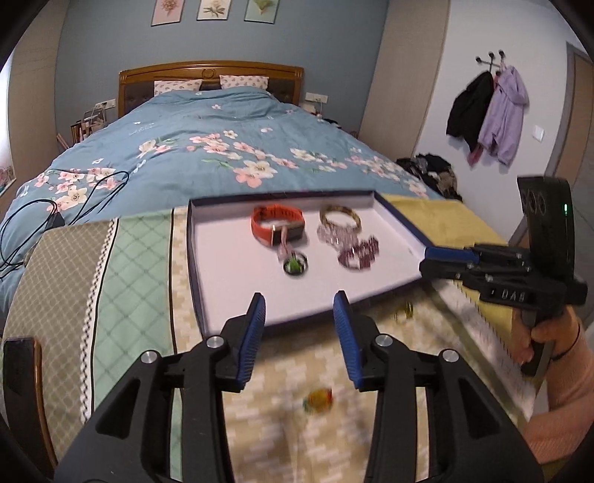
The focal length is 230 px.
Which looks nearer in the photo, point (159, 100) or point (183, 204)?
point (183, 204)

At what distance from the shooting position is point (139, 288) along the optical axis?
7.18 inches

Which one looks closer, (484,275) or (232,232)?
(484,275)

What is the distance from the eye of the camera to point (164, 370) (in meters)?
0.061

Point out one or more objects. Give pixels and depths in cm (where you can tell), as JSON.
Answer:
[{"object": "green ring", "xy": [295, 263]}, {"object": "tray", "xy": [230, 290], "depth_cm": 20.8}]

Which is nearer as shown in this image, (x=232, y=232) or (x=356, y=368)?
(x=356, y=368)

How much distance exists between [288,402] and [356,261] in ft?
0.596

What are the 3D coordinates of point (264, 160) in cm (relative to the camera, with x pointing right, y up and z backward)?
(-10.1, 23.4, -64.2)

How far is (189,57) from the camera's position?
1422 millimetres

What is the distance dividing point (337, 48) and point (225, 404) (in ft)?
9.040

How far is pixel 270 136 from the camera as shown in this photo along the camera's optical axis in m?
0.986

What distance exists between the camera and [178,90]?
1409 mm

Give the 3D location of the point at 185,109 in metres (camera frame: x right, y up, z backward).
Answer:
(-0.699, 0.802, -1.118)

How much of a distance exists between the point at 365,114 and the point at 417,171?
1294mm

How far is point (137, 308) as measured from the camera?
166 mm

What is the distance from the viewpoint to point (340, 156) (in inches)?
36.40

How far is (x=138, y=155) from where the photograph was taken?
23.80 inches

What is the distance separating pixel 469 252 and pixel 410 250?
0.130m
